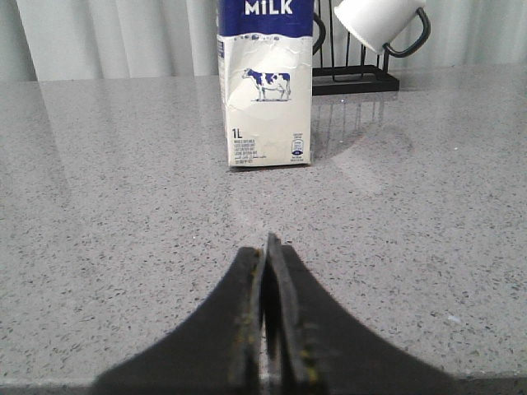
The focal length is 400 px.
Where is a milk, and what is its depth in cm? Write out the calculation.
Position in the image: (264, 36)
Opposite edges: (221, 83), (310, 83)
Span in the image = 310 - 221 = 89 px
True span ≈ 7.2 cm
Distance = focal length * true span / span in the image = 400 * 7.2 / 89 = 32.4 cm
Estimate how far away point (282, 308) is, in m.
0.085
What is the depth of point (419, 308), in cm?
20.3
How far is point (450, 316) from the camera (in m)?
0.198
